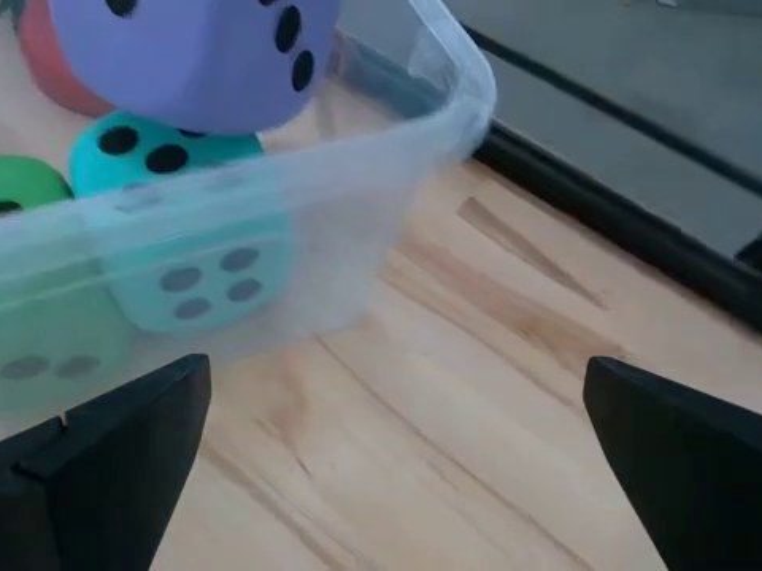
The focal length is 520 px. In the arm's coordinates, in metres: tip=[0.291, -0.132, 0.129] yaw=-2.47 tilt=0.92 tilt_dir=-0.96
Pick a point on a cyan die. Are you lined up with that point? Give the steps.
Cyan die: at (194, 279)
Where the gripper would land, going straight down: (349, 499)
Error right in the image ~ -0.058 m
Error up in the image ~ 0.049 m
Image right, in the arm's axes = (cos(yaw), sin(yaw)) = (cos(-2.47), sin(-2.47)) = (-0.783, -0.622)
Image up, in the arm's axes = (-sin(yaw), cos(yaw)) = (0.622, -0.783)
Move = error right * image right + error up * image up = -0.058 * (-0.783, -0.622) + 0.049 * (0.622, -0.783) = (0.076, -0.002) m
Goal = tip + move = (0.291, -0.132) + (0.076, -0.002) = (0.367, -0.134) m
Length of the move = sqrt(0.076**2 + (-0.002)**2) = 0.076 m
Lined up (within 0.02 m)? 0.076 >= 0.02, so no
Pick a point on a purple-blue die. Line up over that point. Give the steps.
Purple-blue die: at (208, 64)
Where the gripper would land, going straight down: (349, 499)
Error right in the image ~ -0.057 m
Error up in the image ~ 0.108 m
Image right, in the arm's axes = (cos(yaw), sin(yaw)) = (cos(-2.47), sin(-2.47)) = (-0.783, -0.622)
Image up, in the arm's axes = (-sin(yaw), cos(yaw)) = (0.622, -0.783)
Move = error right * image right + error up * image up = -0.057 * (-0.783, -0.622) + 0.108 * (0.622, -0.783) = (0.112, -0.049) m
Goal = tip + move = (0.291, -0.132) + (0.112, -0.049) = (0.403, -0.181) m
Length of the move = sqrt(0.112**2 + (-0.049)**2) = 0.122 m
Lined up before moving (within 0.02 m)? 0.122 >= 0.02, so no
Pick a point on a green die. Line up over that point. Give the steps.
Green die: at (7, 351)
Where the gripper would land, going straight down: (349, 499)
Error right in the image ~ -0.118 m
Error up in the image ~ 0.028 m
Image right, in the arm's axes = (cos(yaw), sin(yaw)) = (cos(-2.47), sin(-2.47)) = (-0.783, -0.622)
Image up, in the arm's axes = (-sin(yaw), cos(yaw)) = (0.622, -0.783)
Move = error right * image right + error up * image up = -0.118 * (-0.783, -0.622) + 0.028 * (0.622, -0.783) = (0.110, 0.051) m
Goal = tip + move = (0.291, -0.132) + (0.110, 0.051) = (0.401, -0.081) m
Length of the move = sqrt(0.110**2 + 0.051**2) = 0.121 m
Lined up before moving (within 0.02 m)? 0.121 >= 0.02, so no
